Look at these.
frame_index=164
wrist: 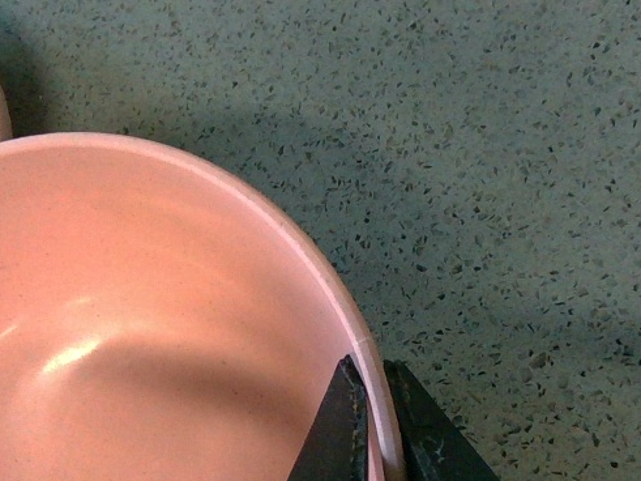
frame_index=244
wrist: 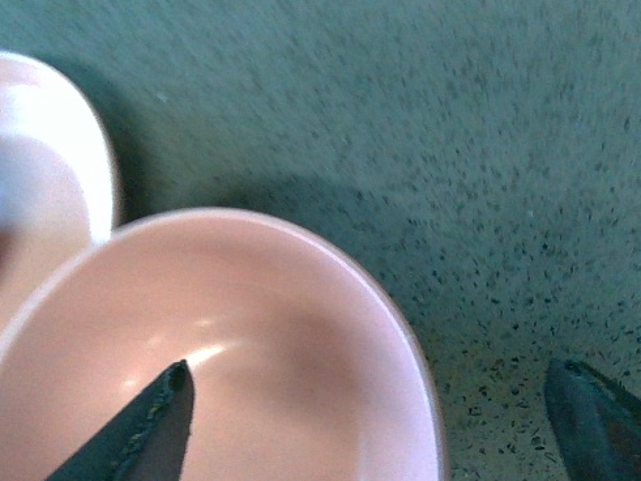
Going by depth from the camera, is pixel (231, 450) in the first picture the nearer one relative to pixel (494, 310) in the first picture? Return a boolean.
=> True
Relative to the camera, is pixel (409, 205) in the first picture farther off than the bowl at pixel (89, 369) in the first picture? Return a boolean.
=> True
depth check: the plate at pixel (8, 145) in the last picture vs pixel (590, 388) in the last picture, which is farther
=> The plate at pixel (8, 145) in the last picture
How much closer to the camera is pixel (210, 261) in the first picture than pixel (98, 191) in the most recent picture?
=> 10.0 cm
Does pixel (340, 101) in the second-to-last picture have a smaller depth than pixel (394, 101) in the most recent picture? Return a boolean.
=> True
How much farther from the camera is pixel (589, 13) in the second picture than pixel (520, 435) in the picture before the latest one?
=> 6.3 cm
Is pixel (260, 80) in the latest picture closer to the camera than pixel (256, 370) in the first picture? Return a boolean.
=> False
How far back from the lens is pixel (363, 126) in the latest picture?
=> 21.7 cm
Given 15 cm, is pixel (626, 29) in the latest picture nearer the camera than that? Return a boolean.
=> False
